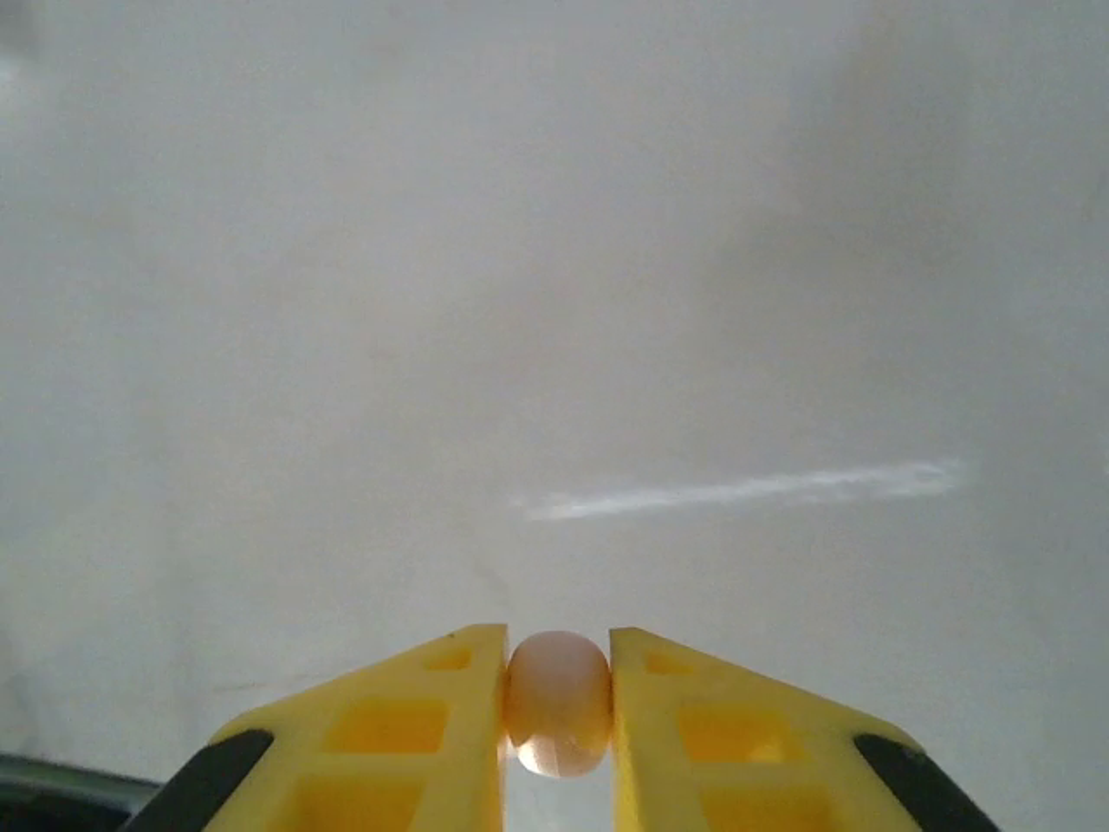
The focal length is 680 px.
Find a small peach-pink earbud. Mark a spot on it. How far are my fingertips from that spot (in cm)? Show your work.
Where the fingertips would meet: pixel (560, 659), depth ≈ 9.4 cm
Small peach-pink earbud: pixel (558, 702), depth ≈ 7.2 cm
Ahead = object depth - fingertip depth = 7.2 - 9.4 = -2.2 cm
Right of the fingertips ≈ -0.1 cm
Down from the fingertips ≈ -0.3 cm
Distance = √(ahead² + right² + down²) = √((-2.2)² + (-0.1)² + (-0.3)²) = 2.2 cm
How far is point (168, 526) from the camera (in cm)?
26.1
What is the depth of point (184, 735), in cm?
32.1
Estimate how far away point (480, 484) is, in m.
0.193
